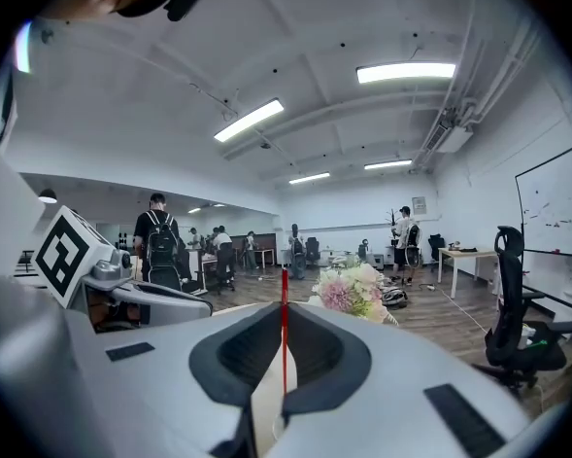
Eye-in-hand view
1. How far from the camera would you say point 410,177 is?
3.60 meters
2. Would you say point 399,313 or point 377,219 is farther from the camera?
Point 377,219
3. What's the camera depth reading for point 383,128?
2.48 meters
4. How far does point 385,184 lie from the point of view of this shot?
3.97 meters
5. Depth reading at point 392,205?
3.86 meters
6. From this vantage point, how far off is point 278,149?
3.04 meters
